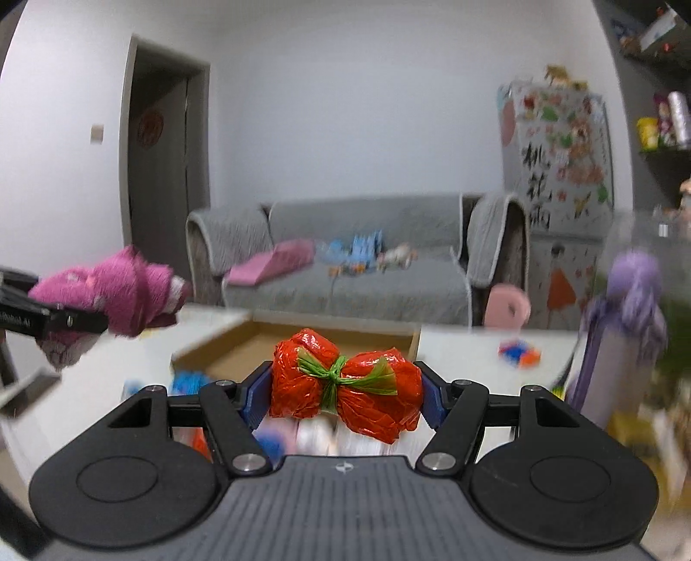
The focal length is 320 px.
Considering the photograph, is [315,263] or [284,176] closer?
[315,263]

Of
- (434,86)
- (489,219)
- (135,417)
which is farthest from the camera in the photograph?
(434,86)

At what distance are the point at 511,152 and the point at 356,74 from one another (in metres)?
1.050

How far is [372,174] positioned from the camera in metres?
1.806

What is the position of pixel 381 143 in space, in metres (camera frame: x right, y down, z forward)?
(0.216, -0.889, 1.737)

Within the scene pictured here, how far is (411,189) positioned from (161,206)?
5.920ft

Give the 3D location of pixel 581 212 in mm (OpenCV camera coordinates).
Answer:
(1039, -361, 1097)

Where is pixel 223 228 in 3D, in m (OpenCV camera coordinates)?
(-0.624, -0.343, 1.540)

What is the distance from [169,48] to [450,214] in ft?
6.967

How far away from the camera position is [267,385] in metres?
0.113

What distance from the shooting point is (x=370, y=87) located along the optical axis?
1.651 metres

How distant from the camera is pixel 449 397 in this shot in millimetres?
96

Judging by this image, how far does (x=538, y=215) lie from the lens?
3.847ft

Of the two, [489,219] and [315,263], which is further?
[315,263]

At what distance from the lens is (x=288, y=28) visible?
1634 mm

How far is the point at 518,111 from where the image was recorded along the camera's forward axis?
1.067m

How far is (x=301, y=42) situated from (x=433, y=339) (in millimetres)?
2128

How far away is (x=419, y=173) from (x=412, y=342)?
151.1 centimetres

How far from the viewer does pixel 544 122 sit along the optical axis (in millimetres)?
1041

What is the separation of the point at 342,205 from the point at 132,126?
1.935m

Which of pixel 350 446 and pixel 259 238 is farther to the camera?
pixel 259 238

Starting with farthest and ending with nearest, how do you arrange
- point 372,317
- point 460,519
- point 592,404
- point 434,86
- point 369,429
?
point 434,86 > point 372,317 > point 592,404 > point 369,429 > point 460,519

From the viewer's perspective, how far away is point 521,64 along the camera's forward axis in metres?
1.339
